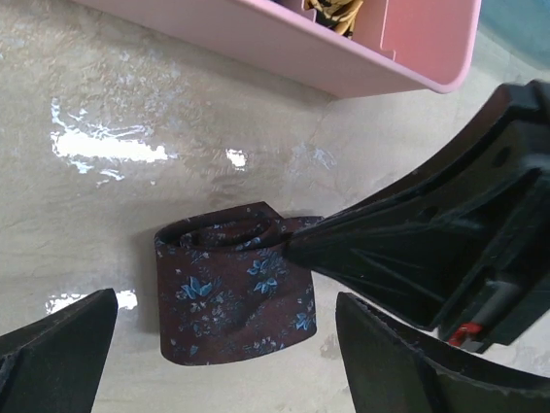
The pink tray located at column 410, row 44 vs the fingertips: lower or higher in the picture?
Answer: higher
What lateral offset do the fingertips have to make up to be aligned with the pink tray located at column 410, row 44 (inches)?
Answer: 5.0 inches right
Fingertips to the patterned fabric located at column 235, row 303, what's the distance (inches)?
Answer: 2.2 inches
